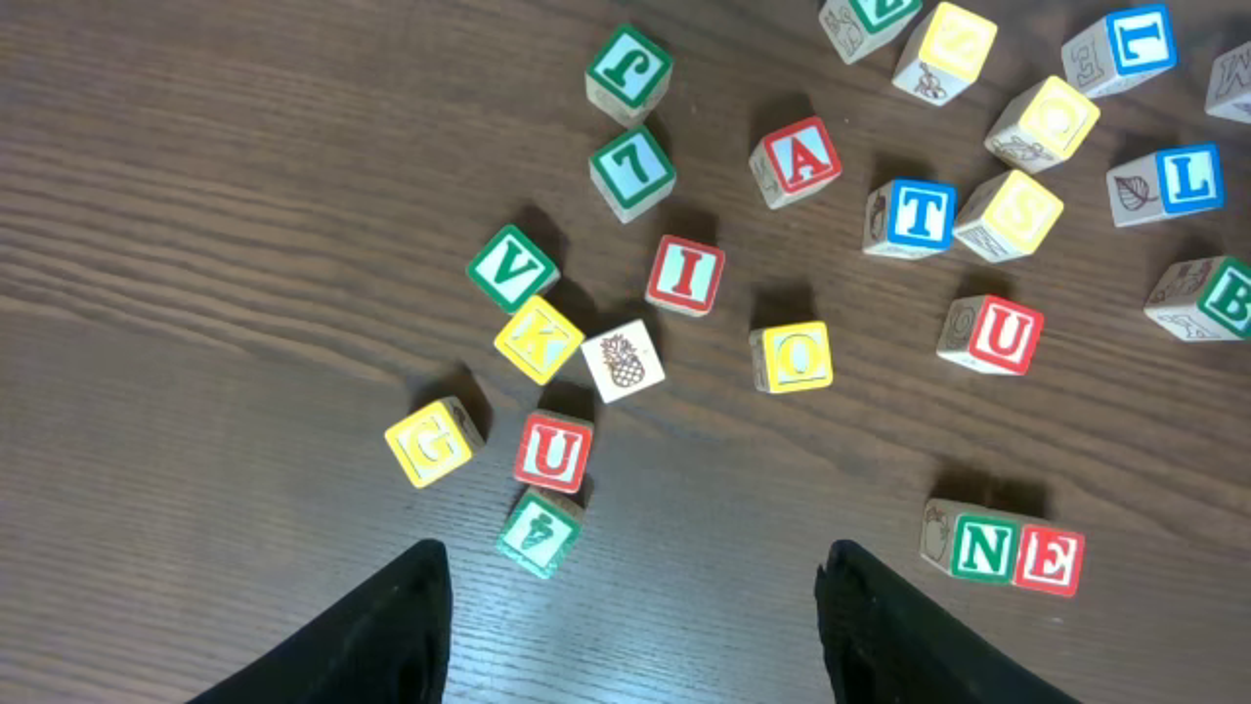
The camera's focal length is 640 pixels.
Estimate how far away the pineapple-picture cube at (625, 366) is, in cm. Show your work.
True size ≈ 3.0 cm
Opposite edges: (610, 330), (636, 391)
Size in the image = sqrt((636 - 610)^2 + (391 - 330)^2) = 66 px
Depth = focal length * true size / size in the image = 640 * 3.0 / 66 = 29.1 cm
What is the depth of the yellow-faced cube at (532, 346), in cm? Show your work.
True size ≈ 3.0 cm
Opposite edges: (516, 365), (560, 315)
Size in the image = sqrt((560 - 516)^2 + (365 - 315)^2) = 67 px
Depth = focal length * true size / size in the image = 640 * 3.0 / 67 = 28.7 cm
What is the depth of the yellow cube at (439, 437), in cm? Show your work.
True size ≈ 3.6 cm
Opposite edges: (399, 462), (469, 420)
Size in the image = sqrt((469 - 399)^2 + (462 - 420)^2) = 82 px
Depth = focal length * true size / size in the image = 640 * 3.6 / 82 = 28.1 cm
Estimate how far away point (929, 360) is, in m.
0.321
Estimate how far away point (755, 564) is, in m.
0.318
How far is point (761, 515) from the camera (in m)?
0.318
